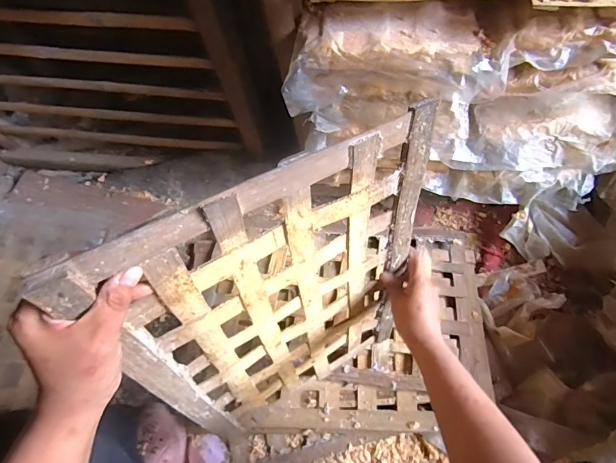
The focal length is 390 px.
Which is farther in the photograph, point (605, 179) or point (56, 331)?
point (605, 179)

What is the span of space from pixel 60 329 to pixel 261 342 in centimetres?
24.9

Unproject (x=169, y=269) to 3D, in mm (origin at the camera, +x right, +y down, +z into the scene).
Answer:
(-105, 29, 308)

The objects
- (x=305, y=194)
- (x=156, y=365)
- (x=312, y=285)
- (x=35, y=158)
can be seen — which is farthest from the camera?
(x=35, y=158)

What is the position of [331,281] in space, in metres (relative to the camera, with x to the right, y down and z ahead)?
(0.030, 0.061, 0.476)

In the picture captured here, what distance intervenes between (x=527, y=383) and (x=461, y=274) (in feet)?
0.728

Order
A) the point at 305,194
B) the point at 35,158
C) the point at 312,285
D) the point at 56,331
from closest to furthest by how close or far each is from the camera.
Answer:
the point at 56,331, the point at 305,194, the point at 312,285, the point at 35,158

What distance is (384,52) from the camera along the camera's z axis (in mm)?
490

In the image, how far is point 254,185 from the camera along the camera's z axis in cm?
29.1

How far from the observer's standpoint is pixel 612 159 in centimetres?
64.7

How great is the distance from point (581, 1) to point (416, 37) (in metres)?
0.183

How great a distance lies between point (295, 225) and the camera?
354 millimetres

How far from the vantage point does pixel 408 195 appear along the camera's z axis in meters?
0.413

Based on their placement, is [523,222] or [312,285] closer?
[312,285]

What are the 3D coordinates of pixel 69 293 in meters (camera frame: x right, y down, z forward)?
(-0.152, 0.039, 0.262)

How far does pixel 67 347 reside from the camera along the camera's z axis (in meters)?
0.274

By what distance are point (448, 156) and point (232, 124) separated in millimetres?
439

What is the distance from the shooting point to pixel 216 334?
41.6 centimetres

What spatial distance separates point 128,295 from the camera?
0.950 ft

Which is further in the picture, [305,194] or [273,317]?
[273,317]

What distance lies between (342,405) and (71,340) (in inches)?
21.35

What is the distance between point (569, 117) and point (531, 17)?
0.212 m

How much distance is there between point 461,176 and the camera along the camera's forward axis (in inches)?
29.28
